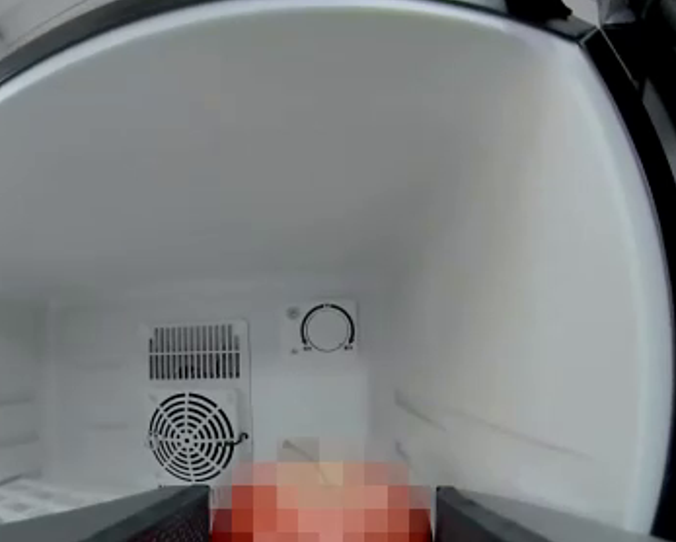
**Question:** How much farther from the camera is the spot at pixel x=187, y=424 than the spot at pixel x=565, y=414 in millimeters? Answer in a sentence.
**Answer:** The front-to-back separation from the spot at pixel x=565, y=414 back to the spot at pixel x=187, y=424 is 141 millimeters.

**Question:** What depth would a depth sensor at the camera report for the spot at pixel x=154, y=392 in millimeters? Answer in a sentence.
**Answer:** Measured from the camera, the spot at pixel x=154, y=392 is 214 millimeters away.

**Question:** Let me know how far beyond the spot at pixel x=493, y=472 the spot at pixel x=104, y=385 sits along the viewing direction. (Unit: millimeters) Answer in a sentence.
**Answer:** Seen from the camera, the spot at pixel x=104, y=385 lies further off than the spot at pixel x=493, y=472 by about 130 millimeters.

